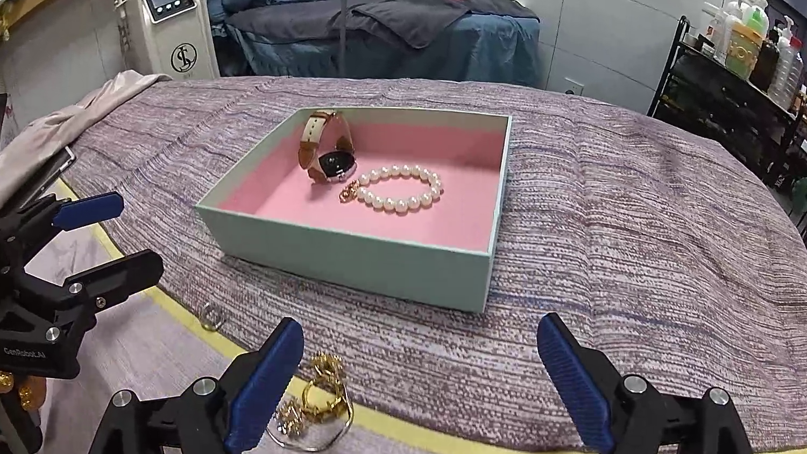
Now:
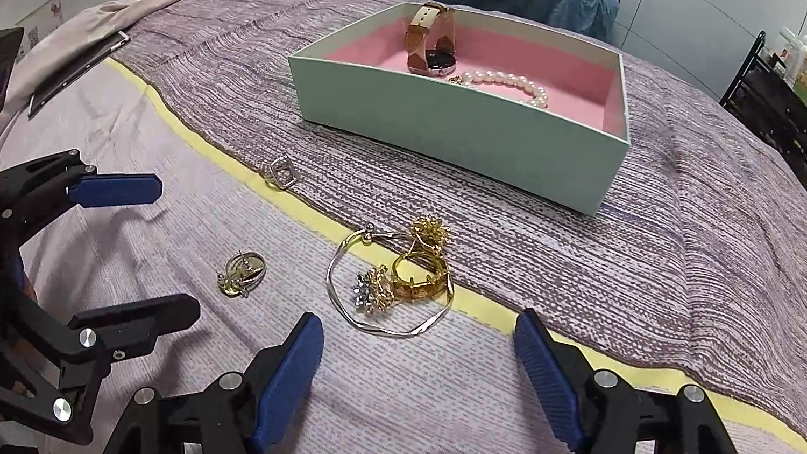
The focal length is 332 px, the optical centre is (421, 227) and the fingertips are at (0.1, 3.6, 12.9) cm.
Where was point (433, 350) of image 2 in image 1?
out of view
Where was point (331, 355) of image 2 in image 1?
out of view
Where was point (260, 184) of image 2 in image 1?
[197, 327]
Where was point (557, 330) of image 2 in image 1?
[446, 432]
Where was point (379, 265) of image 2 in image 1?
[290, 397]
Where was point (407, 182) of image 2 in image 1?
[310, 312]
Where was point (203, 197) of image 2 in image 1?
[157, 342]
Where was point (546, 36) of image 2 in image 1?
[437, 117]
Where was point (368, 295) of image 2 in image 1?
[283, 424]
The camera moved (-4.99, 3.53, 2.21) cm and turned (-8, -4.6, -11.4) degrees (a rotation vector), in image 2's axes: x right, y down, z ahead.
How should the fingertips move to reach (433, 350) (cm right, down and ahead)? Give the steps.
Same point in image 1: out of view, so can't triangulate
Depth ≈ 11.6 cm
Right of the camera ≈ 0.5 cm
Down from the camera ≈ 4.5 cm
Offset = (right, down, depth) − fingertips = (0.5, 4.5, 11.6) − (0.1, 3.6, 12.9) = (0.4, 0.9, -1.3) cm
Would closing now pinch that exact spot? yes
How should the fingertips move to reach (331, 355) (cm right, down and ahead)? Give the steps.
Same point in image 1: out of view, so can't triangulate
Depth ≈ 11.2 cm
Right of the camera ≈ -3.3 cm
Down from the camera ≈ 4.7 cm
Offset = (right, down, depth) − fingertips = (-3.3, 4.7, 11.2) − (0.1, 3.6, 12.9) = (-3.4, 1.1, -1.7) cm
Would closing now pinch that exact spot? maybe
